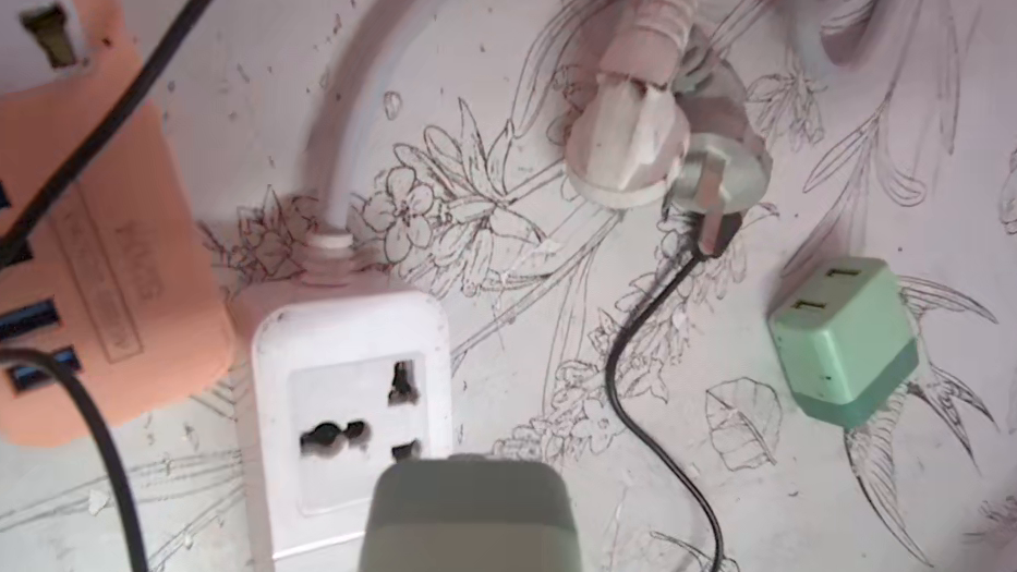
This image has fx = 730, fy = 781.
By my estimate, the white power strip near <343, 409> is seventeen centimetres from the camera.
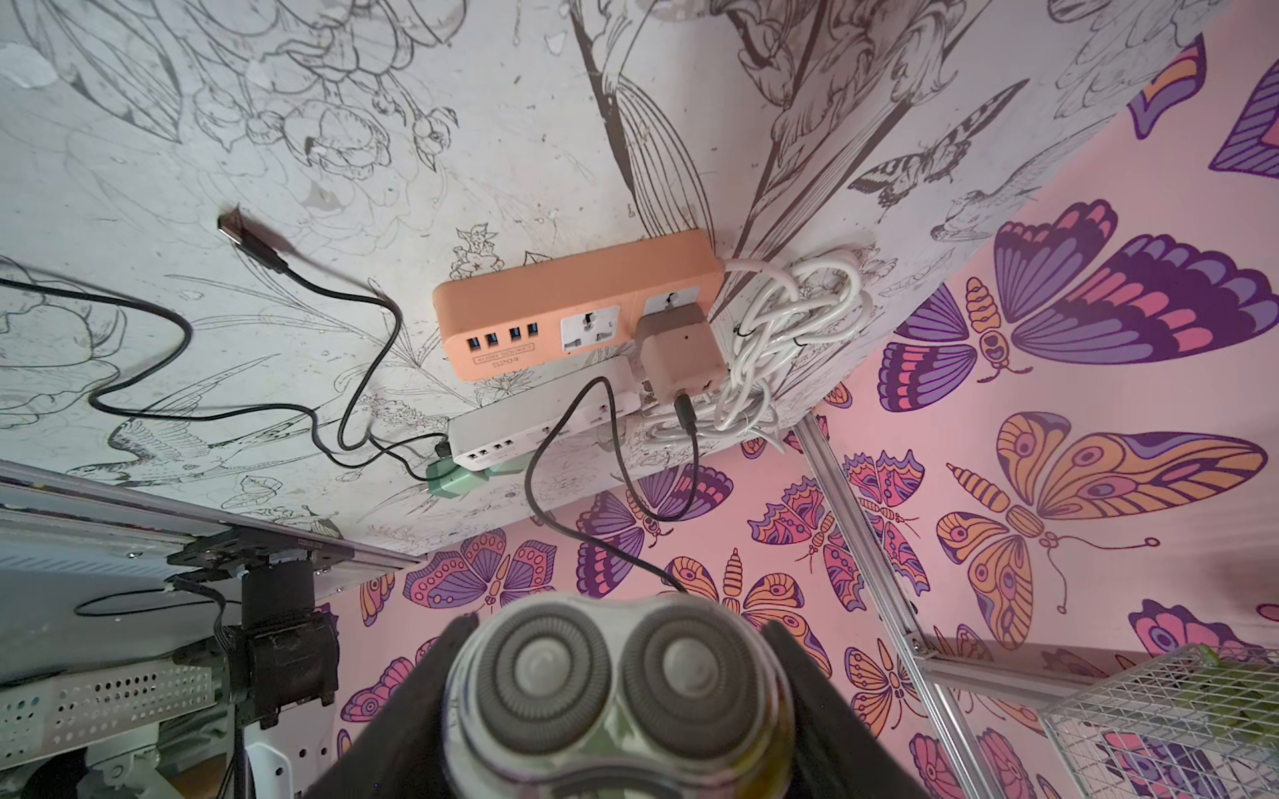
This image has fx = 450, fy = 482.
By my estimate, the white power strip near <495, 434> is thirty-six centimetres from the camera.
